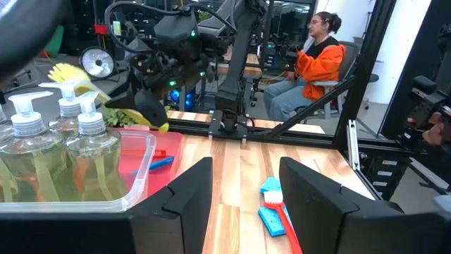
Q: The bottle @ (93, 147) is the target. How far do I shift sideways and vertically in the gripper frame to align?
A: 15.8 cm to the left / 4.9 cm down.
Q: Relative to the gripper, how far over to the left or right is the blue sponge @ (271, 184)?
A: 8.1 cm to the right.
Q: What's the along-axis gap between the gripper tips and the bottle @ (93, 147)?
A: 13.1 cm.
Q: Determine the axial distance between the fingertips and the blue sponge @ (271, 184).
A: 31.1 cm.
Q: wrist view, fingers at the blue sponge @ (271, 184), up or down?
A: Down.
